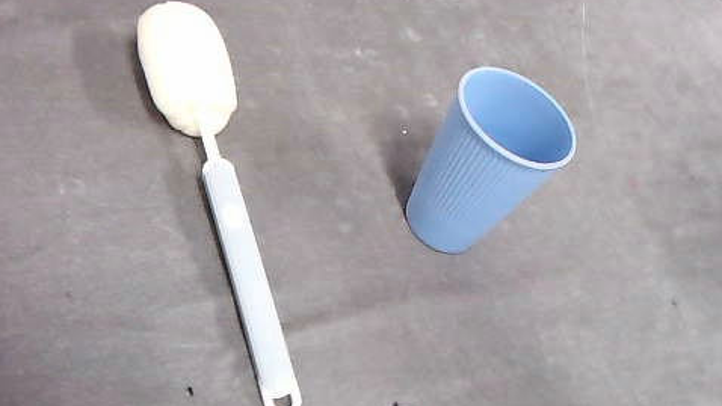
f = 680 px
<question>Estimate the distance from the camera to the brush.</question>
<answer>39.5 cm</answer>
<question>More than 3.7 cm wide: is that true of the cup? (yes/no)</question>
<answer>Yes</answer>
<question>How long is it, the cup?</question>
<answer>12.3 cm</answer>
